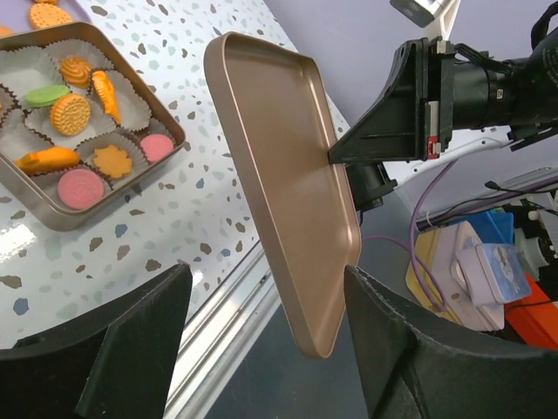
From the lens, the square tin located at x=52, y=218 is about 33.9cm away.
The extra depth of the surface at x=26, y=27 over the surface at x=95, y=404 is 33.2cm.
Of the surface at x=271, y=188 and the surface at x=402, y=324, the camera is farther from the surface at x=271, y=188.
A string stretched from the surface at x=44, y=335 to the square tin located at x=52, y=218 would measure 32.2cm.
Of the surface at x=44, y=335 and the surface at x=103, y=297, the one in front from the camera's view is the surface at x=44, y=335.
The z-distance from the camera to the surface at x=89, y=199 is 37.5cm.
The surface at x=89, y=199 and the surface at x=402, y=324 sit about 38.5cm from each other.
